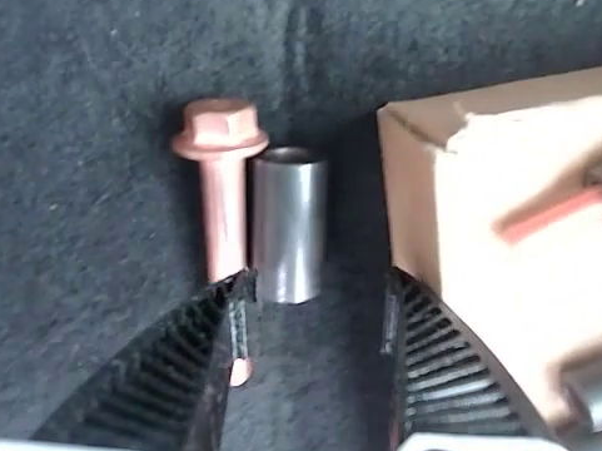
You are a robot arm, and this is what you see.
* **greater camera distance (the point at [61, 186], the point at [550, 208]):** the point at [550, 208]
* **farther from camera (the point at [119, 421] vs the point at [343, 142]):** the point at [343, 142]
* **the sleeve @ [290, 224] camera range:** 15.0 centimeters
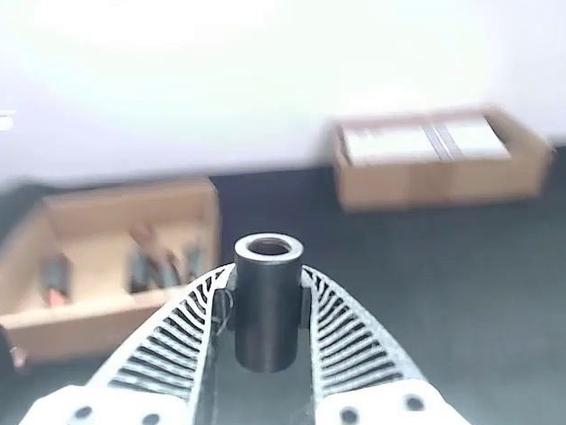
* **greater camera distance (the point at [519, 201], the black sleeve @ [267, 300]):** the point at [519, 201]
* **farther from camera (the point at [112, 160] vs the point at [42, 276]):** the point at [112, 160]
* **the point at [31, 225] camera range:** 34.6 centimeters
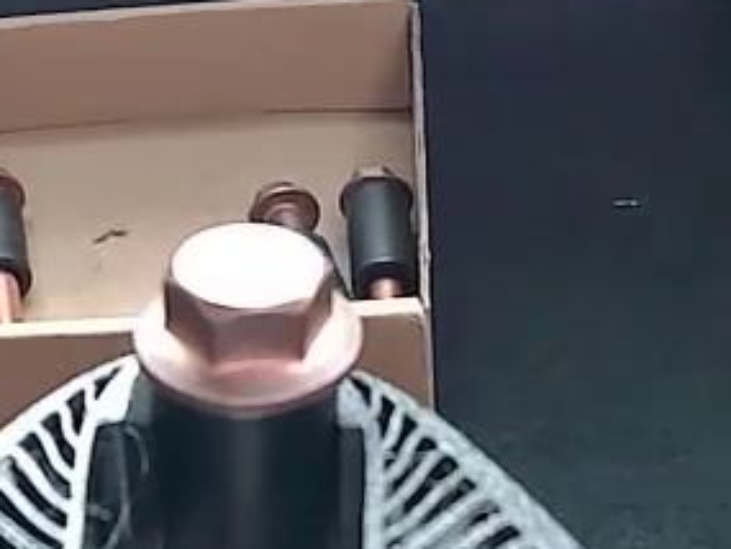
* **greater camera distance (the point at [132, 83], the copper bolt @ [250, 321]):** the point at [132, 83]
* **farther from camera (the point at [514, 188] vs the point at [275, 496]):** the point at [514, 188]
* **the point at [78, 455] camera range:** 11.0 centimeters
